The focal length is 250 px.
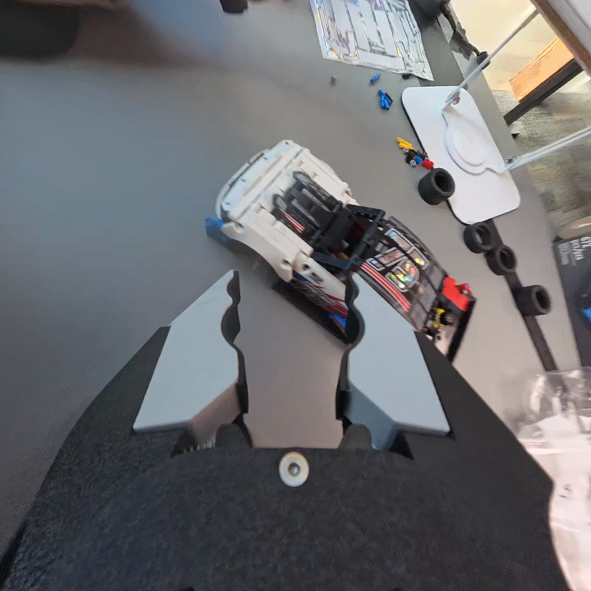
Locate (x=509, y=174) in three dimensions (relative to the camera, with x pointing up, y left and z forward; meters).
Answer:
(0.201, -0.354, 0.411)

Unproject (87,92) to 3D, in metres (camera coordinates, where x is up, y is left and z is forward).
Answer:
(0.183, 0.188, 0.224)

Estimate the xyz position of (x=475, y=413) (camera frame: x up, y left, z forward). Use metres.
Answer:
(-0.030, -0.046, 0.064)

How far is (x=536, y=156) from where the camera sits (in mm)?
348

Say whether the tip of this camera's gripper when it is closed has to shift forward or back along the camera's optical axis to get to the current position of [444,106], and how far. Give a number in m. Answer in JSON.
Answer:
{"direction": "forward", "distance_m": 0.222}

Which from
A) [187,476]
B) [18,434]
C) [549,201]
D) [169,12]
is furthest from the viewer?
[549,201]

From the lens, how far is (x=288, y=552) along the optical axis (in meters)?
0.040

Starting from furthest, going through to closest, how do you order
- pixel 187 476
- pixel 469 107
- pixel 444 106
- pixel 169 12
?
1. pixel 469 107
2. pixel 444 106
3. pixel 169 12
4. pixel 187 476

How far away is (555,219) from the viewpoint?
173.8 centimetres

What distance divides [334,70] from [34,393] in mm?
466

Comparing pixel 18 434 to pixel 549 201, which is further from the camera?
pixel 549 201

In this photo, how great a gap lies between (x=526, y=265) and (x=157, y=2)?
585 millimetres

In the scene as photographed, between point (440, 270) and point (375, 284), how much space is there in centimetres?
8.3

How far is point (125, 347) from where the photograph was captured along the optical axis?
195 millimetres

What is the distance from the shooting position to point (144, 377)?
0.072 metres

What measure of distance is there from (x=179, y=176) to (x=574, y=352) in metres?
0.594

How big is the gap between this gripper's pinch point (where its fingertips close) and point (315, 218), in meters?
0.084

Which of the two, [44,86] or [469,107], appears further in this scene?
[469,107]

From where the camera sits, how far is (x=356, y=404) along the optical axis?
7.1 cm

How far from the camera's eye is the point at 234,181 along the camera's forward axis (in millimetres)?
216

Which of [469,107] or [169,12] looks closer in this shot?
[169,12]

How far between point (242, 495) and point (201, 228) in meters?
0.227

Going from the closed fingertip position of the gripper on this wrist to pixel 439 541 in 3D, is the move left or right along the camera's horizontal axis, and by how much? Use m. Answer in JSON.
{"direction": "right", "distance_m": 0.024}

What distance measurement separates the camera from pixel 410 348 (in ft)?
0.272

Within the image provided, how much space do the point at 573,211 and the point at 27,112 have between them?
2.851 meters

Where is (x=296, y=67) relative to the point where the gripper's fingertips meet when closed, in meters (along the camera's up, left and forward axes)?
(0.273, -0.002, 0.160)

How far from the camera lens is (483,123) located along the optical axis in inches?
16.41
